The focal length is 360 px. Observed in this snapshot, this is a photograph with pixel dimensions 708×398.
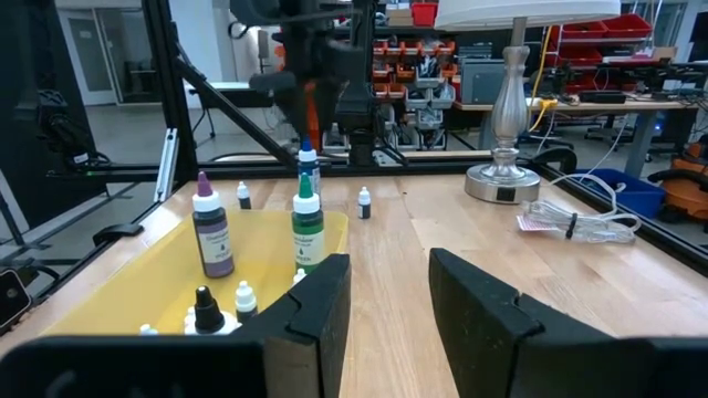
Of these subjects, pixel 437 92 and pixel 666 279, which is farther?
pixel 437 92

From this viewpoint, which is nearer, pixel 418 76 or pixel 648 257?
pixel 648 257

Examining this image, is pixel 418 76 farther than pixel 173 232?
Yes

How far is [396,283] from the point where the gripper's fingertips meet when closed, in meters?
0.295

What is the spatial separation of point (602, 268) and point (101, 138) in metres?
4.340

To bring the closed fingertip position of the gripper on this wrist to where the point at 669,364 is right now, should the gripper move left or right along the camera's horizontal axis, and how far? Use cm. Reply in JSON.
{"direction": "right", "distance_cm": 2.1}

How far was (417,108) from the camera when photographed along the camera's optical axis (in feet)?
7.222

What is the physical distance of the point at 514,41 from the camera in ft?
1.792

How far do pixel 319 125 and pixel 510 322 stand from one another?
0.468m

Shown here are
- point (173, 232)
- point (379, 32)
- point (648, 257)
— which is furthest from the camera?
point (379, 32)

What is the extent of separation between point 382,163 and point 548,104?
1839 mm

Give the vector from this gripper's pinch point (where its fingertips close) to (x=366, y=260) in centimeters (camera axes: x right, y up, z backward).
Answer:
(0.2, -5.5, -32.9)

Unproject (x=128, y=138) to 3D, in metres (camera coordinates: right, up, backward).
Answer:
(-2.300, 0.624, -3.586)

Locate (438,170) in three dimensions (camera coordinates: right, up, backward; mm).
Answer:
(172, 62, -745)

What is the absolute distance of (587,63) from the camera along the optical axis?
2.956 meters

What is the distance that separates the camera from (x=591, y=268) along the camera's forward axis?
1.362 feet

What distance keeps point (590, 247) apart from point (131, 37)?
228.88 inches

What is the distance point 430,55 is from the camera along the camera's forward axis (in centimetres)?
210.4

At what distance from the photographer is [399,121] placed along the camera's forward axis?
7.523 feet

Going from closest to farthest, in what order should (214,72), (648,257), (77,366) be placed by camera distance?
1. (77,366)
2. (648,257)
3. (214,72)

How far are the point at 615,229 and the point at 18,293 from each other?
68.2 centimetres

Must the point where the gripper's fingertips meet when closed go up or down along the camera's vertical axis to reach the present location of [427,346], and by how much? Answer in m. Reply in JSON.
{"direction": "down", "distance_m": 0.108}

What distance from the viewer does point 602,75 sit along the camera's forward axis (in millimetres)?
3056

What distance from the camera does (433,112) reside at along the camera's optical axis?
2205mm

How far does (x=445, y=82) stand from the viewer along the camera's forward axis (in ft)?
7.116

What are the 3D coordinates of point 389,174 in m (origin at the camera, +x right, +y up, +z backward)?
(0.070, 0.054, -0.742)

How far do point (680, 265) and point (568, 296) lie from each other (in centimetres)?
17.0
